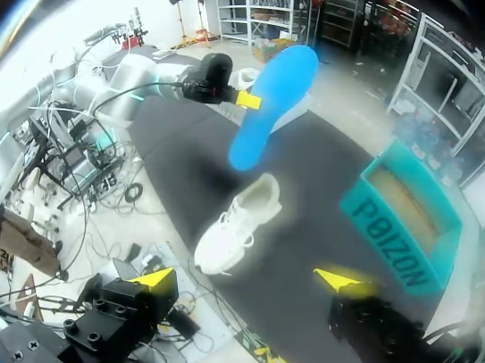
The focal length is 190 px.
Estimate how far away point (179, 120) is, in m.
0.728
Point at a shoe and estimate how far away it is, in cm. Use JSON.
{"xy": [236, 223], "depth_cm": 40.2}
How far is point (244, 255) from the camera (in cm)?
47.1
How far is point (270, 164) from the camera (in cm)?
59.5
